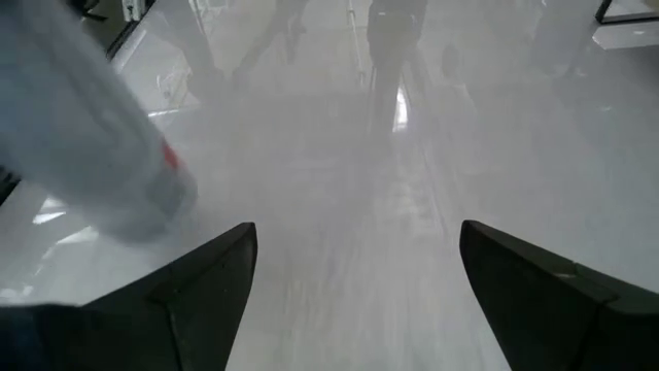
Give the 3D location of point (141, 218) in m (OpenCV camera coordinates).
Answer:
(-0.097, 0.017, 0.172)

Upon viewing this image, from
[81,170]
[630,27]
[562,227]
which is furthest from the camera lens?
[630,27]

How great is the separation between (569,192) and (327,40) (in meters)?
0.270

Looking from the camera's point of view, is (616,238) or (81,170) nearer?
(81,170)

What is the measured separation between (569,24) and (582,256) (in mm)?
268

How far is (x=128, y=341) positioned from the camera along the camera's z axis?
0.048 m

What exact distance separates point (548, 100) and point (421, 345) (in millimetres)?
223

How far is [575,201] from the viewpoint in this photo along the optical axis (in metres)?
0.208

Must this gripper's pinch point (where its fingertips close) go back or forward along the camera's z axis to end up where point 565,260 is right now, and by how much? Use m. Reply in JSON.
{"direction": "back", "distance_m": 0.033}

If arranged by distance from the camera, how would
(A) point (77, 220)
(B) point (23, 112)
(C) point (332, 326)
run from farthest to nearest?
(A) point (77, 220) > (C) point (332, 326) > (B) point (23, 112)

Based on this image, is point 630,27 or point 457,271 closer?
point 457,271

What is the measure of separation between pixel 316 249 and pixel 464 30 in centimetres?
28.7

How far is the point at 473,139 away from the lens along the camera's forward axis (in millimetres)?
249

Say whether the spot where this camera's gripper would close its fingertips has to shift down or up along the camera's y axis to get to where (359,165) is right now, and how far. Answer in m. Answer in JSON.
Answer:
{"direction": "up", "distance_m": 0.034}

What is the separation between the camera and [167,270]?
0.072 meters

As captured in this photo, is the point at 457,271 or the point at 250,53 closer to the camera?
the point at 457,271

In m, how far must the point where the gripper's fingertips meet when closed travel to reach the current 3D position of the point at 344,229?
0.105

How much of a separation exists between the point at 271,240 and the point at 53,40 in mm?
144

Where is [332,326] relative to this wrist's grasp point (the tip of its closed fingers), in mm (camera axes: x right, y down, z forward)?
(-8, 56, 69)

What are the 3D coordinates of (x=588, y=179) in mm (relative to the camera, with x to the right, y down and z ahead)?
(171, -4, 216)

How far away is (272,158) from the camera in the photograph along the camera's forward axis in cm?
26.0

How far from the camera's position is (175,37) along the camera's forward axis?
40.8 cm

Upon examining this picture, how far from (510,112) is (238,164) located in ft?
0.717

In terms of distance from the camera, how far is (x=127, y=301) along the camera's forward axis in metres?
0.059

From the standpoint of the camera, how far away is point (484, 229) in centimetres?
9.6

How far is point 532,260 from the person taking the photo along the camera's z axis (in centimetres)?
7.5

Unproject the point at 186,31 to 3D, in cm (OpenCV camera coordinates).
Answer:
(-17.7, -19.5, 41.5)
